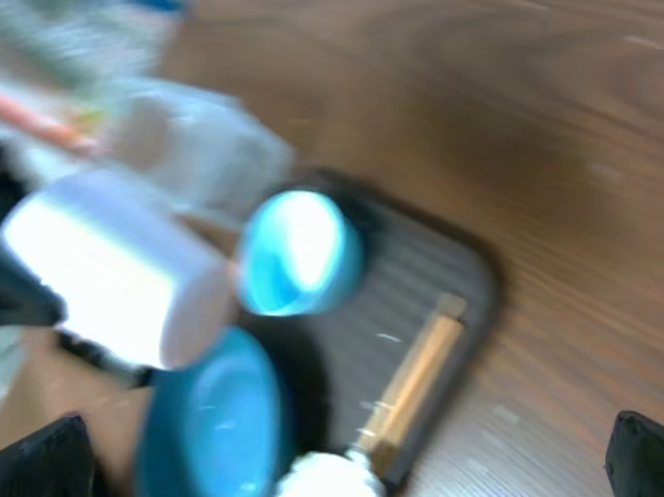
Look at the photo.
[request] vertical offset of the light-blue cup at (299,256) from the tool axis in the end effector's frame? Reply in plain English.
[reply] Shift 12.5 cm down.
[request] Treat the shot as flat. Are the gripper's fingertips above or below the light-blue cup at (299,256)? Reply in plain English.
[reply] The gripper's fingertips appear below the light-blue cup at (299,256) in the shot.
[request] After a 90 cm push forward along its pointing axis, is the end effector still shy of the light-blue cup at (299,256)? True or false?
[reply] false
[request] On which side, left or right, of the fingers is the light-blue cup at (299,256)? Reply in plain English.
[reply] left
